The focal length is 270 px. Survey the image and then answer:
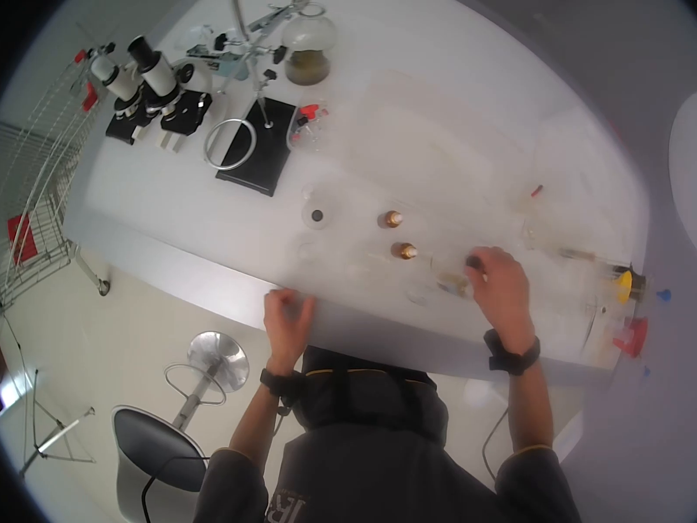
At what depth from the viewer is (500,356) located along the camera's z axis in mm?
315

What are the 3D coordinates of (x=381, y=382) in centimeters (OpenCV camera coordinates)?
(6.3, 24.8, 50.7)

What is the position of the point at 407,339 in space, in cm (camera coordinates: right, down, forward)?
(13.0, 17.6, 57.2)

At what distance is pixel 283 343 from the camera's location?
16.70 inches

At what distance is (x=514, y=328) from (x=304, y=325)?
0.323 m

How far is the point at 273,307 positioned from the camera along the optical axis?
43.3 cm

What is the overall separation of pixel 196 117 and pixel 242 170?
205 mm

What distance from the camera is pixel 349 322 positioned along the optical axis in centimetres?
55.0

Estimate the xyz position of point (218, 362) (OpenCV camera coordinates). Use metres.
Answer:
(-0.737, 0.551, 1.294)

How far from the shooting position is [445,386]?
4.933ft

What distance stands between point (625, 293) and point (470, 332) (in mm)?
624

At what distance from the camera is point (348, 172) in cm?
49.3

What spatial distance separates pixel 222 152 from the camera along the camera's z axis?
0.459 m

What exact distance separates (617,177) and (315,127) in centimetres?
74.3

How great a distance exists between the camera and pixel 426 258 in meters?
0.540

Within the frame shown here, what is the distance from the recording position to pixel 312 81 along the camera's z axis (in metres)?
0.465
